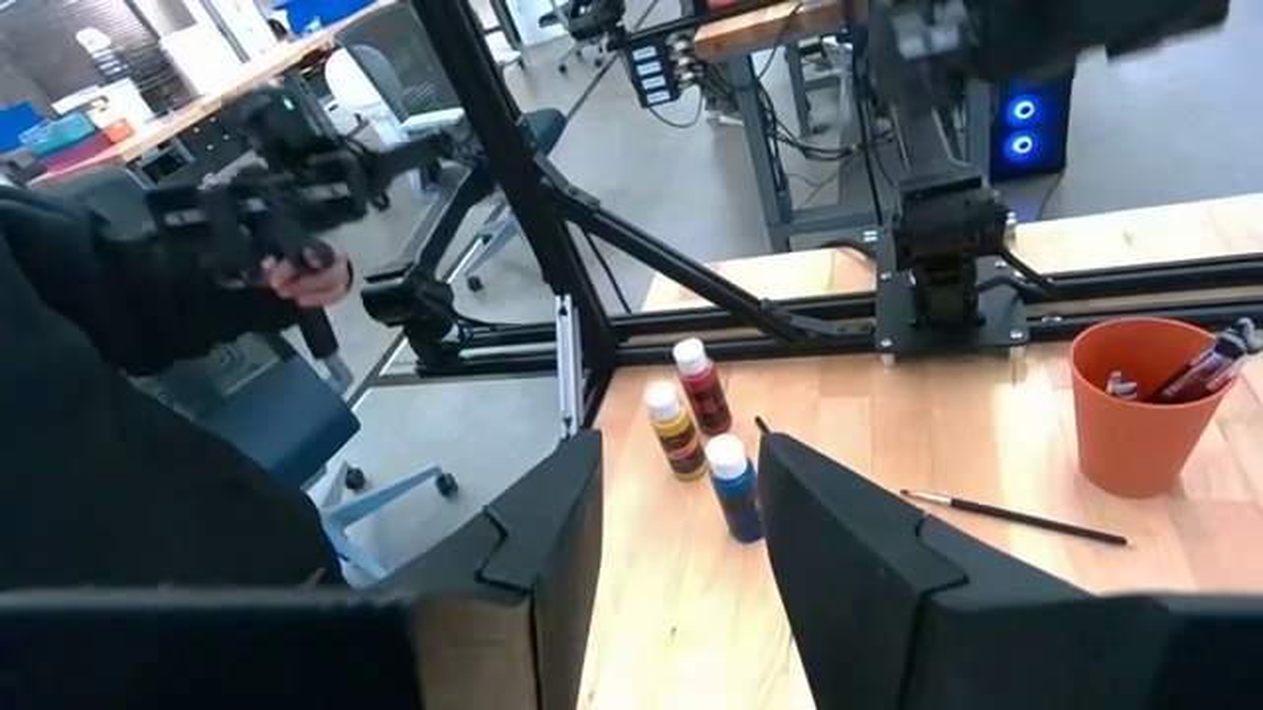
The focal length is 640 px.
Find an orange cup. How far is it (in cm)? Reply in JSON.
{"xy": [1143, 403], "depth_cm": 38.4}
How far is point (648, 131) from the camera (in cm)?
350.9
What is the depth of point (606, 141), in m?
3.594
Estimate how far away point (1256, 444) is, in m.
0.439
